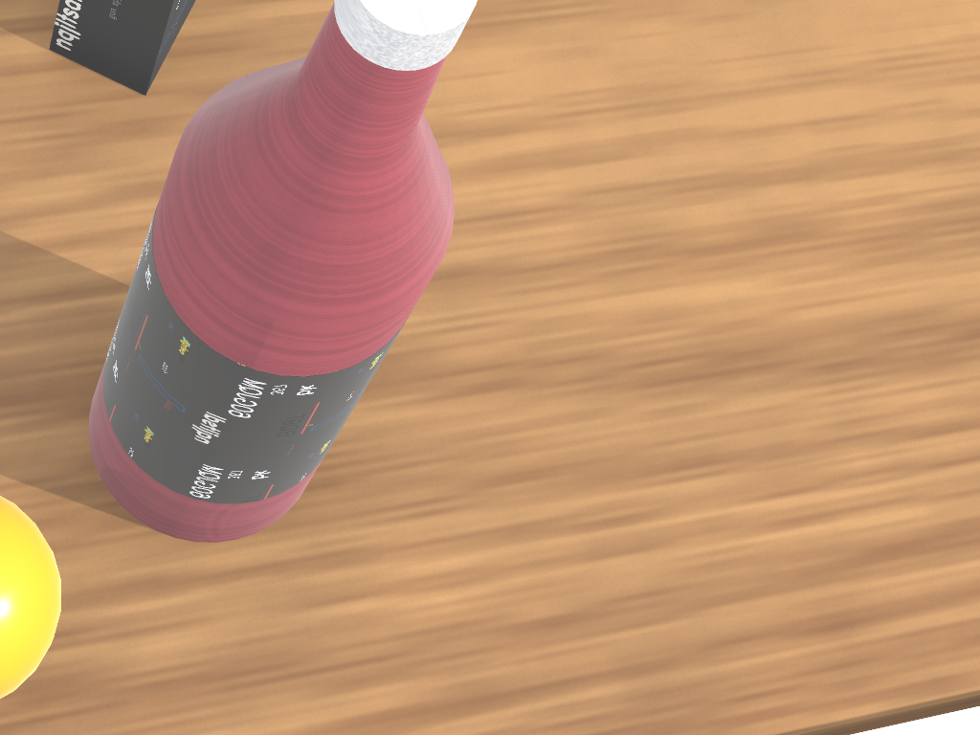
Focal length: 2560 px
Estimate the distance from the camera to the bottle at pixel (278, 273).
0.649 m.

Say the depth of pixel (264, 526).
0.832 m.

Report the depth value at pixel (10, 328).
0.837 m.

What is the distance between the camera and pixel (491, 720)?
0.831 m.

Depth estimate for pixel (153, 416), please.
0.753 m.

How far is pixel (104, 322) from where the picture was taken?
0.847 m.

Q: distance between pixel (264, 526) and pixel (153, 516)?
0.038 m.

